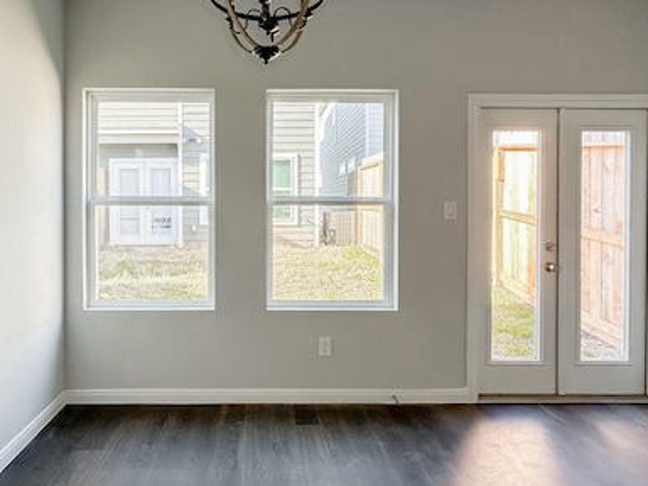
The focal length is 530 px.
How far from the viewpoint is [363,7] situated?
3716 millimetres

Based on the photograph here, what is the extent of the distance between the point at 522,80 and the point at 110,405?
12.0 ft

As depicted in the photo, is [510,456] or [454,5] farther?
[454,5]

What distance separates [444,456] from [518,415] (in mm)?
926

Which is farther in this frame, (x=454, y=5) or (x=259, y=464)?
(x=454, y=5)

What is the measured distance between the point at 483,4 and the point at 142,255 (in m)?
2.98

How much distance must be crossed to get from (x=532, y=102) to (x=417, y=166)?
92 centimetres

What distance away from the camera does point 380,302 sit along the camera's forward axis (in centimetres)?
391

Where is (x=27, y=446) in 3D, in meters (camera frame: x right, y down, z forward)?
(-1.71, 1.17, 2.86)

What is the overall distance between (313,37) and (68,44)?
1696mm

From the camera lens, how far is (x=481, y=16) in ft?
12.6

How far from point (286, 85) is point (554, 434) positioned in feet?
9.25

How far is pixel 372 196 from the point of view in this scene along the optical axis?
388cm

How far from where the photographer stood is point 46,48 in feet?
10.3

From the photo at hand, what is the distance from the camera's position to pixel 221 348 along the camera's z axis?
12.1 feet

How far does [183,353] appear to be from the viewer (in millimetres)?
3644

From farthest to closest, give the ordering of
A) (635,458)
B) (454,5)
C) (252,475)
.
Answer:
(454,5) → (635,458) → (252,475)

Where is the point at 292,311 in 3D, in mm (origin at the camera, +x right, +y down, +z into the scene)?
(-236, 483, 3751)

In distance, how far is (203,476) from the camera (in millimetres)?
2646

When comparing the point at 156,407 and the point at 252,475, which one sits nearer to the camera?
the point at 252,475

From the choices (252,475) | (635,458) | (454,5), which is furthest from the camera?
(454,5)

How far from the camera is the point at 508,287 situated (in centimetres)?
400

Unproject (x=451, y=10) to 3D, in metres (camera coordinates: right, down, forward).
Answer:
(0.86, -1.61, 3.81)
